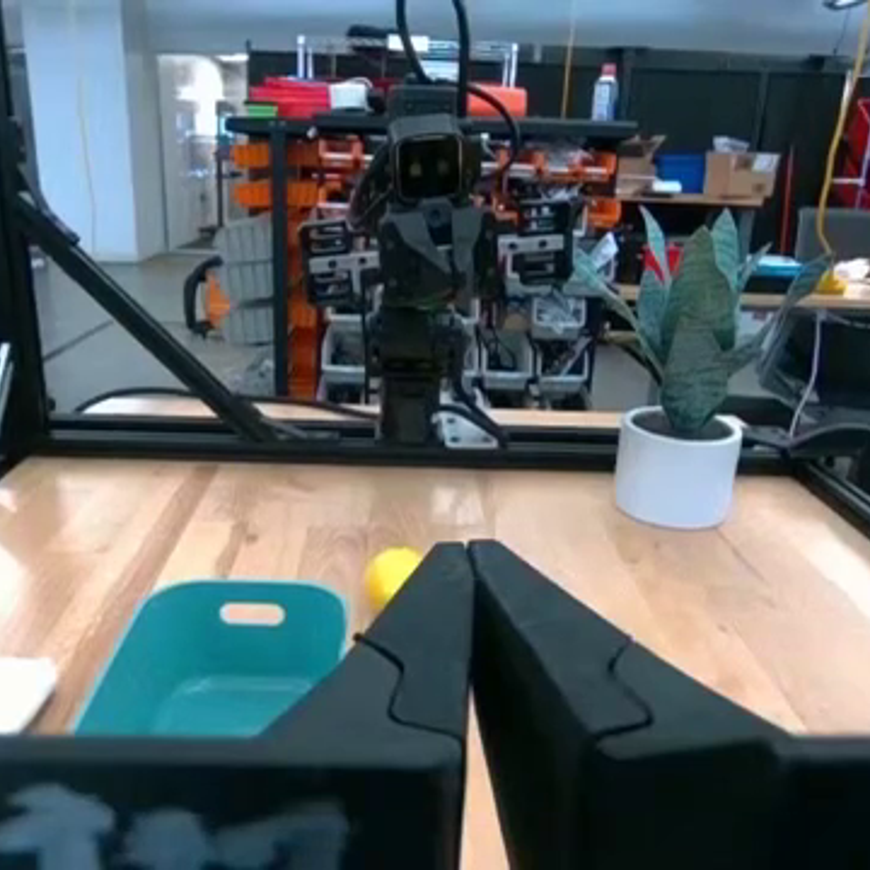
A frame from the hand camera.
From the wrist camera, does the teal tupperware show up left or right of the gripper? left
